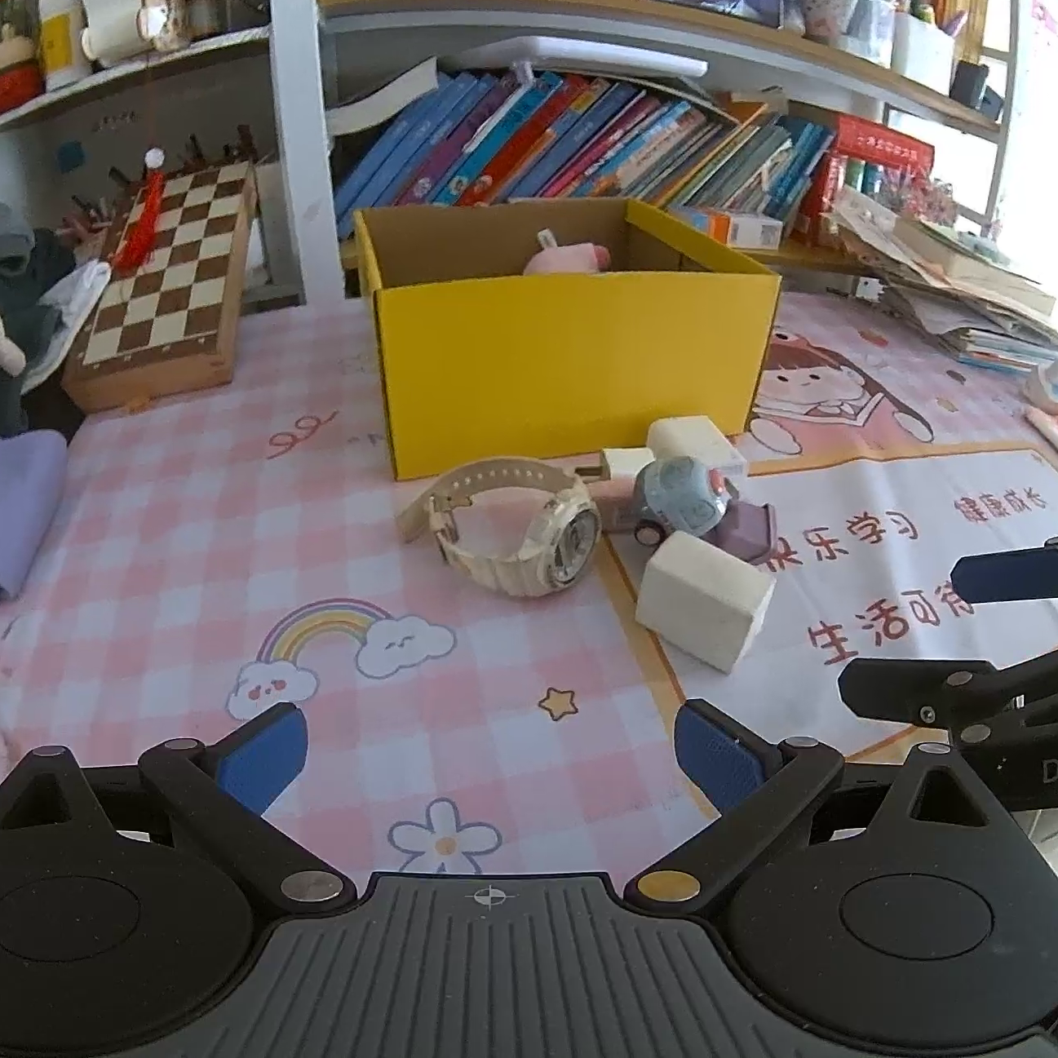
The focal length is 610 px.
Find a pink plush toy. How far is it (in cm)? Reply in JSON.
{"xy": [556, 257], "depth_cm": 43.8}
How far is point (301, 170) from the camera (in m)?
0.463
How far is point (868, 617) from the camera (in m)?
0.275
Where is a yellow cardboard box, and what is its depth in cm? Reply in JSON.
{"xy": [498, 360], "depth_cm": 30.7}
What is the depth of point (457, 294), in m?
0.275
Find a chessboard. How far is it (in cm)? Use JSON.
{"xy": [162, 326], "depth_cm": 40.9}
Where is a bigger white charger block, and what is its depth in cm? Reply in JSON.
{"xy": [701, 595], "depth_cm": 24.0}
